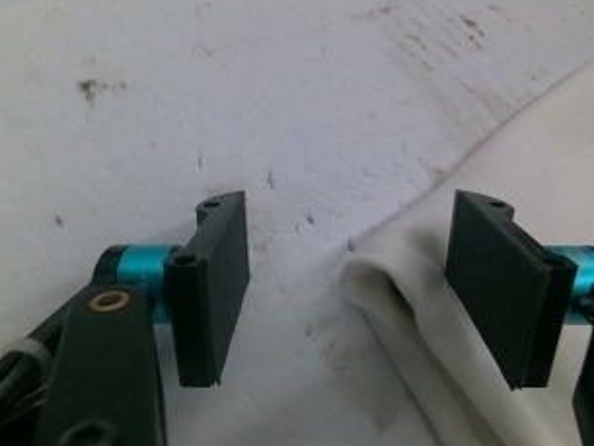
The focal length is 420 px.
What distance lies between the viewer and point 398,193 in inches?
5.42

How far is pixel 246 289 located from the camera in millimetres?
106

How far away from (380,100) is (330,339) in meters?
0.10

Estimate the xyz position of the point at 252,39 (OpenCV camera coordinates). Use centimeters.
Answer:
(-1.6, -6.7, 15.5)

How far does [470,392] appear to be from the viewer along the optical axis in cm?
10.5

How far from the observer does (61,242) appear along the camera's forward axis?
100 millimetres

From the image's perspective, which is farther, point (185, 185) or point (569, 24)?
point (569, 24)

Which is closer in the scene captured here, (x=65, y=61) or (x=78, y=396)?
(x=78, y=396)

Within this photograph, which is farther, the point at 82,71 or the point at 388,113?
the point at 388,113

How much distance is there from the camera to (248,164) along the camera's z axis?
12.6cm

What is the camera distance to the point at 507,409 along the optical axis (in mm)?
102

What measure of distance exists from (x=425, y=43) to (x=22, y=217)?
0.17 meters

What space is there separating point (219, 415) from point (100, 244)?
0.05m

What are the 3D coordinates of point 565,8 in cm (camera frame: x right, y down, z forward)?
(17.1, -13.6, 25.9)

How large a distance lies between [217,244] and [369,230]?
6.4cm

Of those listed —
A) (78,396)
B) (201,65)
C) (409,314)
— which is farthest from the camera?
(201,65)

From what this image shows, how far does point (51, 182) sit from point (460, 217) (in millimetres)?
100

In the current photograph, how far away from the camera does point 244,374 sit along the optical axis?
3.81 inches

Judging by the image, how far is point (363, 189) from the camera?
0.440 ft

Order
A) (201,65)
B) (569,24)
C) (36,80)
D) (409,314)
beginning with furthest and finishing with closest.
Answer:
1. (569,24)
2. (201,65)
3. (36,80)
4. (409,314)

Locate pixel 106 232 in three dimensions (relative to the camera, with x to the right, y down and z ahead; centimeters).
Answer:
(-4.6, 0.2, 10.4)

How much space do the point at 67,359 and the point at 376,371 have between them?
0.241ft

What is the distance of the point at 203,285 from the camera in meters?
0.07
